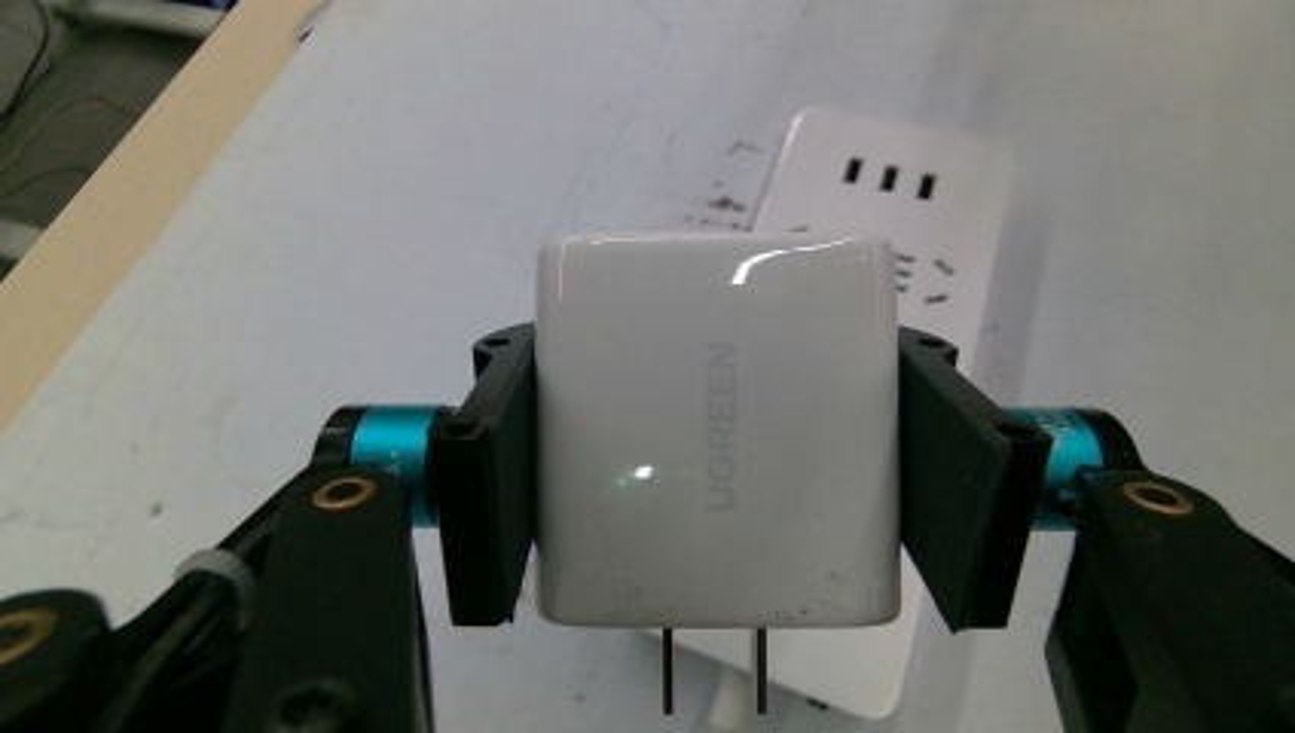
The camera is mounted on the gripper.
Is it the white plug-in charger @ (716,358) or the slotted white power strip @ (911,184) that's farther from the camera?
slotted white power strip
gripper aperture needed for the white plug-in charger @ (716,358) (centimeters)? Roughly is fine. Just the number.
4
